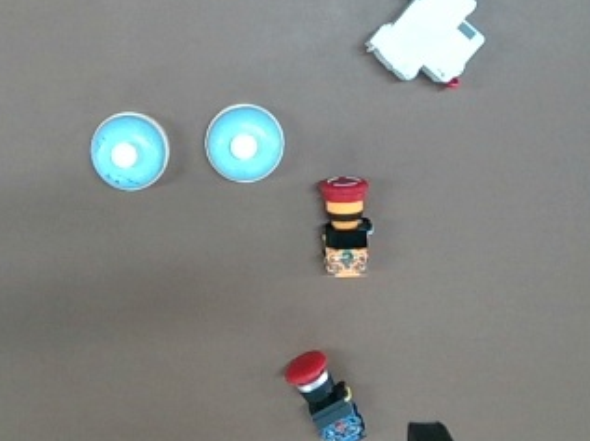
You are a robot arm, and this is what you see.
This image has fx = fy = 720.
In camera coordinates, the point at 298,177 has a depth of 59.7 cm.
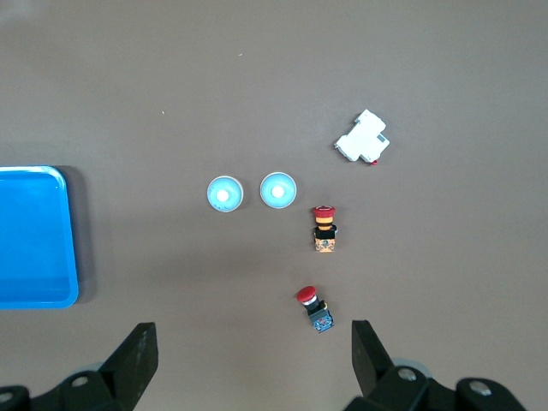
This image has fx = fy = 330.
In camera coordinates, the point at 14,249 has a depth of 62.6 cm.
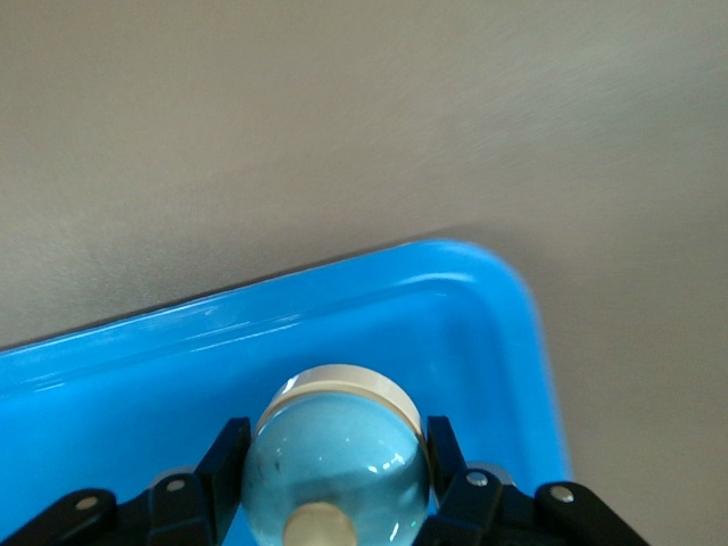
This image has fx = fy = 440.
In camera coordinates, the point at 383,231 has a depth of 18.6 cm.
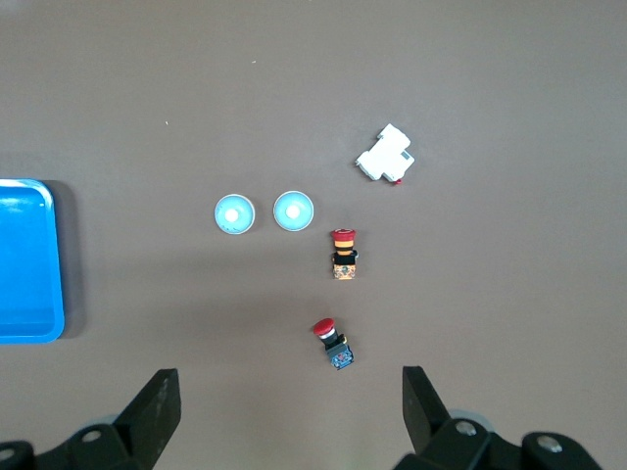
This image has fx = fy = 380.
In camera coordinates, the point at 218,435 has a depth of 65.9 cm.
